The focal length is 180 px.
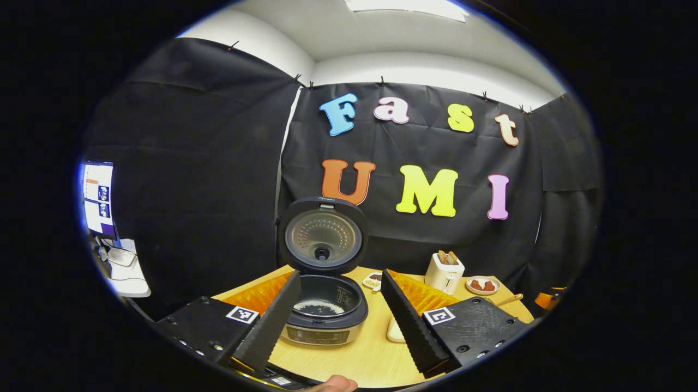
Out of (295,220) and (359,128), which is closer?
(295,220)

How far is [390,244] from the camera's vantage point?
0.89 m

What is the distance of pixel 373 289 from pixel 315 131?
3.487 ft

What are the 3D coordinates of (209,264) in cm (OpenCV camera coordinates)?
(-76.3, 41.9, 66.3)

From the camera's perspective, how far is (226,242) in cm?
77.4

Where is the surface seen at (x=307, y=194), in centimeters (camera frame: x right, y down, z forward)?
(-23.2, -2.0, 100.5)

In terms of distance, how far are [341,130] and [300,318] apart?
3.511 ft

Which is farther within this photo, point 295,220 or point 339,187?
point 339,187

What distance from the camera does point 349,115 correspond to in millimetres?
1008

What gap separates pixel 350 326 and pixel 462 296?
543 millimetres

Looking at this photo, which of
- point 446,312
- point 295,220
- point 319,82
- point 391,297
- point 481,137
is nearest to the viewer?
point 446,312

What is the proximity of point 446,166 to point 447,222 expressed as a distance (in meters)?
0.35

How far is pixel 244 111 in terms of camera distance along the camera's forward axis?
0.75 meters

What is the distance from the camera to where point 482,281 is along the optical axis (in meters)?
0.54

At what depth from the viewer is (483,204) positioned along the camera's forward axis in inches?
29.27

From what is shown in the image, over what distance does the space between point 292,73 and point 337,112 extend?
700 millimetres

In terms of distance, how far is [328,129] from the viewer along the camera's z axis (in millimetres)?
1042

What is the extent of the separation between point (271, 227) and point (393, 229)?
2.482 feet

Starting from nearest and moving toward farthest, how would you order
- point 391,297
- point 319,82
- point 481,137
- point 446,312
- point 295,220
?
point 446,312, point 391,297, point 295,220, point 481,137, point 319,82

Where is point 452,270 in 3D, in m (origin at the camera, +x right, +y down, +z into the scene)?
(0.370, 0.290, 0.479)

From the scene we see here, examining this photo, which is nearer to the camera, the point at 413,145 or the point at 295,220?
the point at 295,220

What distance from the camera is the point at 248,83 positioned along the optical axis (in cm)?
68.8

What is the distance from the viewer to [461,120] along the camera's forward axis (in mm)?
805
